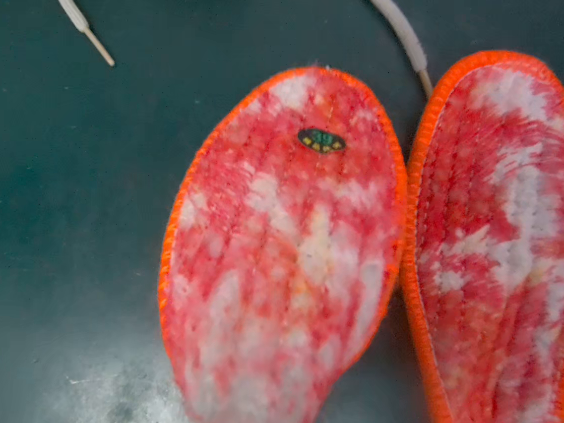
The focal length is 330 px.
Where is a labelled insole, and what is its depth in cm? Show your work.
Pixel: (283, 243)
Edge pixels: (166, 233), (373, 334)
Size in pixels = sqrt((373 - 166)**2 + (334 - 233)**2) = 230 px
Physical size ~ 5.8 cm
Distance from the camera = focal length * physical size / size in pixels = 330 * 5.8 / 230 = 8.3 cm
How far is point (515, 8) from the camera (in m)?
0.148
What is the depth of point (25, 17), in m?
0.161
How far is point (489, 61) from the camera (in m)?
0.139
